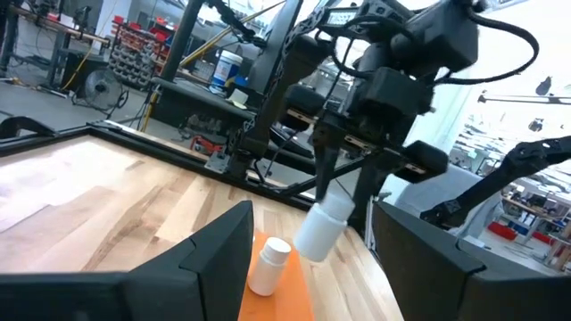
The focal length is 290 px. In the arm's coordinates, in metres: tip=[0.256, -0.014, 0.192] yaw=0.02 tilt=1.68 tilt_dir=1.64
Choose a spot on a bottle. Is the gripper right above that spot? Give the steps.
Bottle: pixel (264, 277)
Where the gripper would land: below the picture
Error right in the picture ~ 0.037 m
Error up in the picture ~ 0.245 m
Picture right, in the arm's axes = (cos(yaw), sin(yaw)) = (cos(0.02), sin(0.02)) = (1.000, 0.020)
Picture up, in the arm's axes = (-sin(yaw), cos(yaw)) = (-0.020, 1.000)
Move = error right * picture right + error up * picture up = 0.037 * (1.000, 0.020) + 0.245 * (-0.020, 1.000) = (0.032, 0.246) m
Target = tip + move = (0.256, -0.014) + (0.032, 0.246) = (0.288, 0.232) m
Length of the move = sqrt(0.032**2 + 0.246**2) = 0.248 m
Lined up (within 0.02 m)? 0.248 >= 0.02, so no
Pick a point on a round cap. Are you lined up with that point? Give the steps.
Round cap: pixel (277, 250)
Where the gripper would land: below the picture
Error right in the picture ~ 0.038 m
Error up in the picture ~ 0.252 m
Picture right, in the arm's axes = (cos(yaw), sin(yaw)) = (cos(0.02), sin(0.02)) = (1.000, 0.020)
Picture up, in the arm's axes = (-sin(yaw), cos(yaw)) = (-0.020, 1.000)
Move = error right * picture right + error up * picture up = 0.038 * (1.000, 0.020) + 0.252 * (-0.020, 1.000) = (0.033, 0.253) m
Target = tip + move = (0.256, -0.014) + (0.033, 0.253) = (0.289, 0.239) m
Length of the move = sqrt(0.033**2 + 0.253**2) = 0.255 m
Lined up (within 0.02 m)? 0.255 >= 0.02, so no
